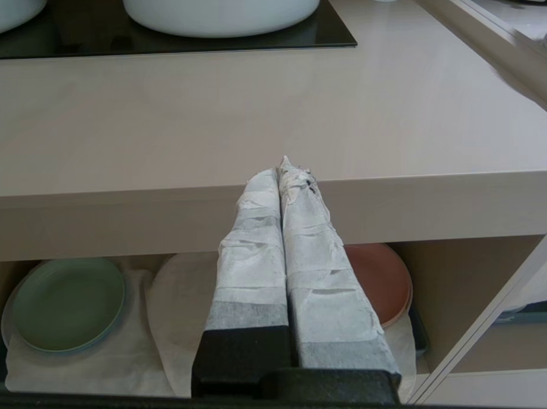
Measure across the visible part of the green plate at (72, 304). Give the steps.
True size ≈ 19.4 cm
Endpoints: (13, 308), (123, 302)
Apparent size = √((123 - 13)² + (308 - 302)²) = 110 px
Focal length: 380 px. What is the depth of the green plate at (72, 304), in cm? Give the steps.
Distance = focal length × true size / apparent size = 380 × 19.4 / 110 = 67.0 cm
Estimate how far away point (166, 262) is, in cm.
75.1
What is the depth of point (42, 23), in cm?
57.4
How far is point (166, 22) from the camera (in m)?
0.522
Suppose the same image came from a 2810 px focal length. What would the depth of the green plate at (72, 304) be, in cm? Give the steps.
Distance = focal length × true size / apparent size = 2810 × 19.4 / 110 = 495.6 cm
